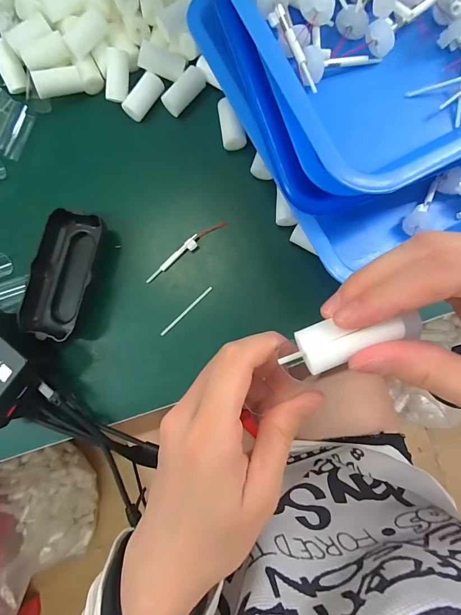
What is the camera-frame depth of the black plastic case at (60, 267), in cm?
29.6
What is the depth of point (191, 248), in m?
0.294
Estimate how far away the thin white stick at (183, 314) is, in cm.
29.4
